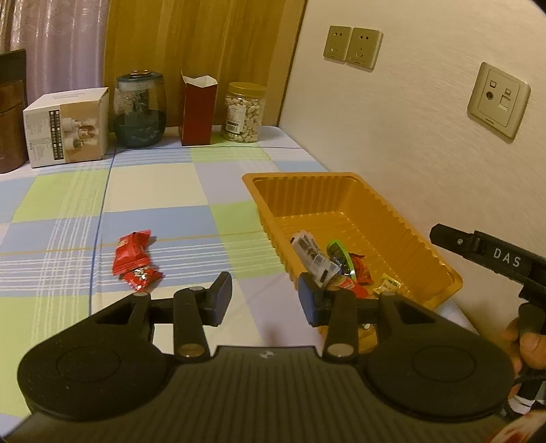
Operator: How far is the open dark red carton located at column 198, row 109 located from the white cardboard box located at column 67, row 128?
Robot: About 28.8 cm.
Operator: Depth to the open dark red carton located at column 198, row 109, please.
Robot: About 50.3 cm.
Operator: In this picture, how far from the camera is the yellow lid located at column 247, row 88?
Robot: About 54.0 cm.
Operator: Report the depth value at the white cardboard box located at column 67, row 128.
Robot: About 37.1 cm.
